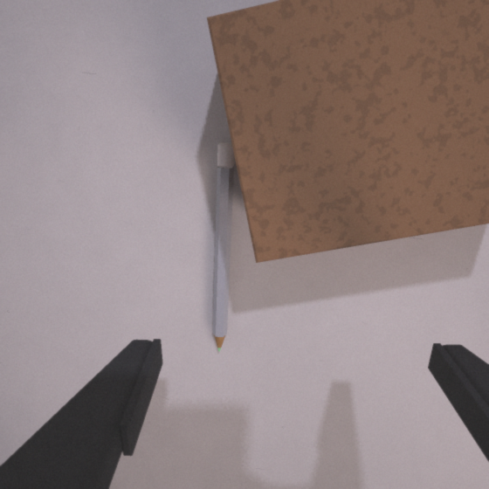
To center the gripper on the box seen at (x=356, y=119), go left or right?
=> Right, judging by the image.
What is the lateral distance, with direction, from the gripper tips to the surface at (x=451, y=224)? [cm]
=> It's 5.1 cm to the right.
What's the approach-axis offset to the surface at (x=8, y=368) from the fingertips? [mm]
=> The surface at (x=8, y=368) is 74 mm ahead.
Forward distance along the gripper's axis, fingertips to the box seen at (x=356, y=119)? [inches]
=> Approx. 0.9 in.
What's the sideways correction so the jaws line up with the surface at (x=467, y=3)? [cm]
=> 4.5 cm to the right or so.
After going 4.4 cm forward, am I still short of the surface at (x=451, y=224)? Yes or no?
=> no
